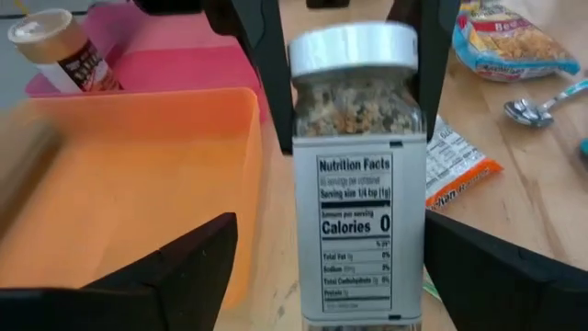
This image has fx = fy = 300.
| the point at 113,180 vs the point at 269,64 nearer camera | the point at 269,64 |
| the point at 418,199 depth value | 9.5 centimeters |
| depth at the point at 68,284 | 25.1 centimeters |
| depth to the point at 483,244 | 7.5 centimeters |
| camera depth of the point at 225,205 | 28.2 centimeters |
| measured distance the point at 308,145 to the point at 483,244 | 5.4 centimeters |
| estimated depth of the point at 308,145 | 9.2 centimeters |
